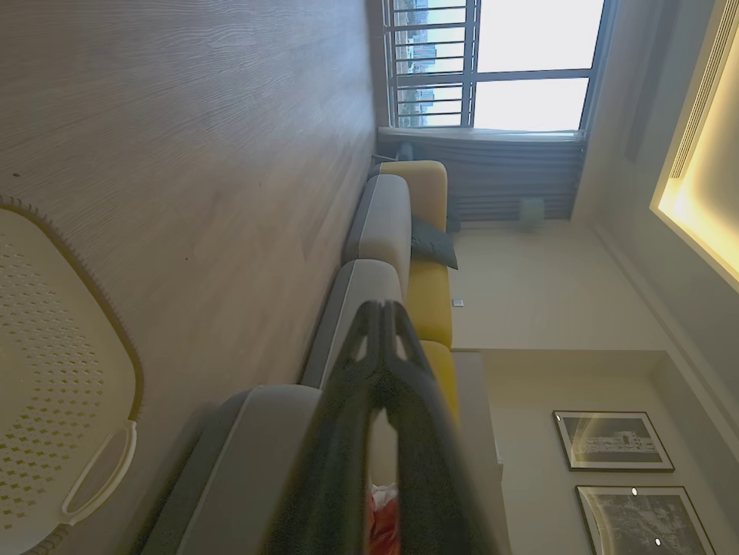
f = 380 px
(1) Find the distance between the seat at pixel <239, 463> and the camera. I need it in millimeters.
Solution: 690
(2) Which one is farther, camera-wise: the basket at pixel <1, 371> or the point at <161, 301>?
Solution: point at <161, 301>
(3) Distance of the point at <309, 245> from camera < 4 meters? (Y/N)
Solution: Y.
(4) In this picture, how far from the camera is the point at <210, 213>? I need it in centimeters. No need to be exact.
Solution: 88
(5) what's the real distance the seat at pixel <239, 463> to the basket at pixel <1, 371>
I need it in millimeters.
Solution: 387
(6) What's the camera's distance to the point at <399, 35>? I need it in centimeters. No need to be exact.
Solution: 342
